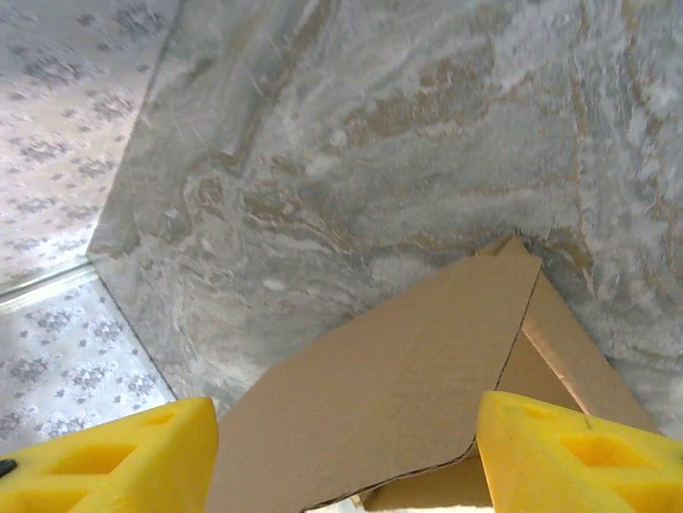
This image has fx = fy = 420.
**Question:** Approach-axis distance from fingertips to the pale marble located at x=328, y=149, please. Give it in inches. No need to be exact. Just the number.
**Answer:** 11

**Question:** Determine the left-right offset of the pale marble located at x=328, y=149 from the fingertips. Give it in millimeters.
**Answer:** 12 left

